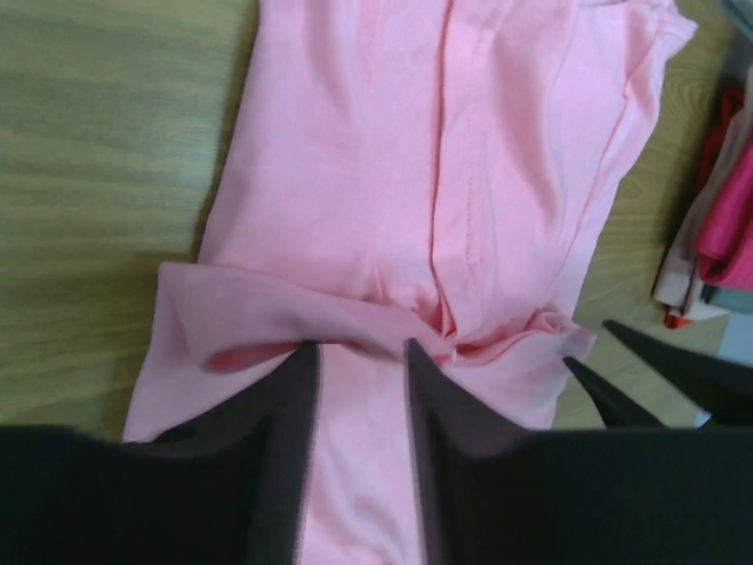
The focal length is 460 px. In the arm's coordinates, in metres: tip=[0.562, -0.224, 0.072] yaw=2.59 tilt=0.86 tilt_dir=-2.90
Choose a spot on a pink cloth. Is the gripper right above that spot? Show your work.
Pink cloth: at (430, 158)
Spot straight below the gripper: (331, 330)
Error right in the image: about 0.065 m
Error up in the image: about 0.056 m
Image right, in the arm's axes = (cos(yaw), sin(yaw)) = (cos(2.59), sin(2.59)) = (-0.852, 0.524)
Image up, in the arm's axes = (-sin(yaw), cos(yaw)) = (-0.524, -0.852)
Move = error right * image right + error up * image up = 0.065 * (-0.852, 0.524) + 0.056 * (-0.524, -0.852) = (-0.085, -0.014) m
Target = tip + move = (0.562, -0.224) + (-0.085, -0.014) = (0.477, -0.238) m
Distance to move = sqrt((-0.085)^2 + (-0.014)^2) = 0.086 m
Lined up (within 0.02 m)? 0.086 >= 0.02, so no
